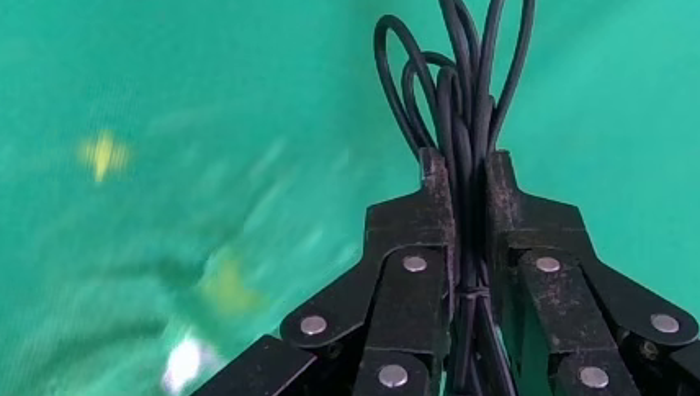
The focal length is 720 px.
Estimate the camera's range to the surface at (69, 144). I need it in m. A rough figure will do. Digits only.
0.24
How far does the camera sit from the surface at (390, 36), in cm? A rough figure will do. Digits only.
25
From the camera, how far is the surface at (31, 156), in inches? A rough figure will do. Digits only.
9
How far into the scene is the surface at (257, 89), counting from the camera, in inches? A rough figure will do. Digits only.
10
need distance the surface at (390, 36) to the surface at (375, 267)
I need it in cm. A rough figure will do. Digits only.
15
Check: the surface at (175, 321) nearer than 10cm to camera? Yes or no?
No
